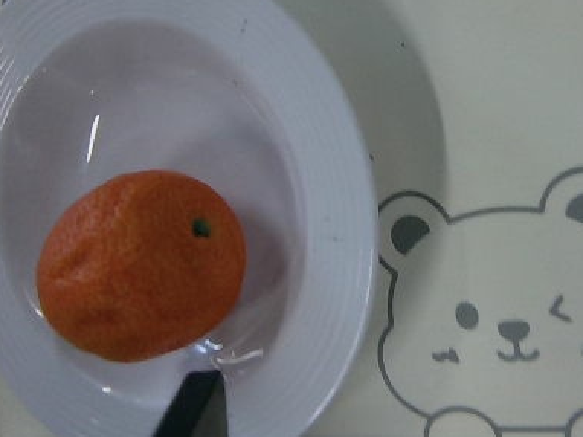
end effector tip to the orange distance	136 mm
